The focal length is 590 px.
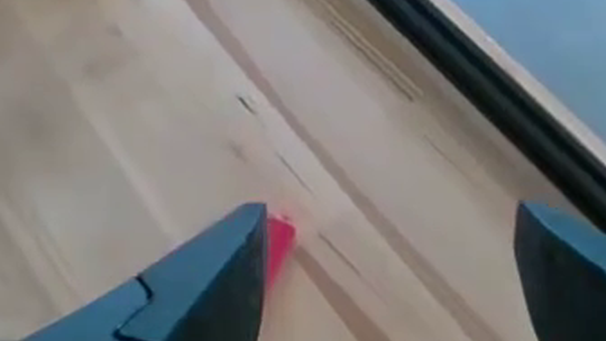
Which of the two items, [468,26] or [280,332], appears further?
[468,26]

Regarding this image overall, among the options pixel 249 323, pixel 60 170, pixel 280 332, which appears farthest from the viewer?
pixel 60 170

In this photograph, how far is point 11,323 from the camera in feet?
0.978

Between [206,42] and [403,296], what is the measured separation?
0.639 ft

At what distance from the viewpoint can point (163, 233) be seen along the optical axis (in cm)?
31.8

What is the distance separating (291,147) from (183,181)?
6.3 centimetres

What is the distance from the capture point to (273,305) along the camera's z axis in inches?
11.92

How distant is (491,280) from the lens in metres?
0.309

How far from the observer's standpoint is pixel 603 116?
4.496 feet

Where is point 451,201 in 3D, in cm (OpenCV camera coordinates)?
(8.4, 1.7, 32.7)

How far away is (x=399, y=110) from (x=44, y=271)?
21.2 cm

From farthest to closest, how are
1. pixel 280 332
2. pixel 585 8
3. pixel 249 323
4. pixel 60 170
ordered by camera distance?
pixel 585 8 > pixel 60 170 > pixel 280 332 > pixel 249 323

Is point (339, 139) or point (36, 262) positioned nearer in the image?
point (36, 262)

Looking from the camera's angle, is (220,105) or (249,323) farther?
(220,105)

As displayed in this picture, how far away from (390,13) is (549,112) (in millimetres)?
118

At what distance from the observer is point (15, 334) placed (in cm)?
29.6

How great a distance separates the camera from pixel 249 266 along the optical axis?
0.092m

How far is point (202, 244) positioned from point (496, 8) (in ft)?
5.172

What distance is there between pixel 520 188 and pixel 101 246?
9.10 inches

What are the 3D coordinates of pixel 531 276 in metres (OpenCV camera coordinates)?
(0.038, 0.018, 0.097)

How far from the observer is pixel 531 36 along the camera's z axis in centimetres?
146.6

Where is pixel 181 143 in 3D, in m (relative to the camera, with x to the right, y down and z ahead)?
(-0.068, -0.016, 0.339)

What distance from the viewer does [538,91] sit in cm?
34.2
